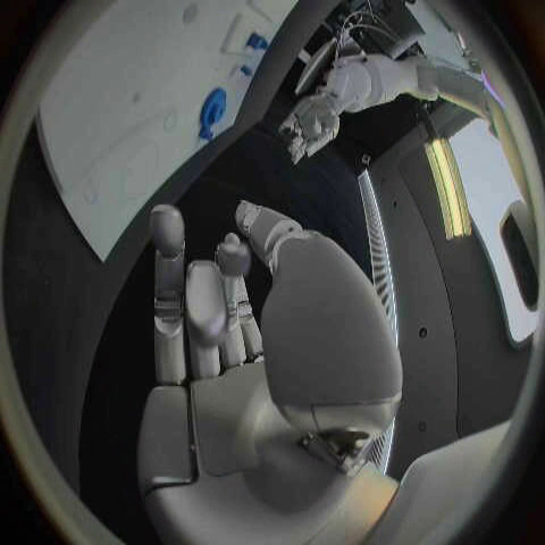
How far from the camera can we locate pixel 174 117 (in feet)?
0.459

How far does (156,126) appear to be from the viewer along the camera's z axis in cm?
12.0

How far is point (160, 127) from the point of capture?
0.422ft
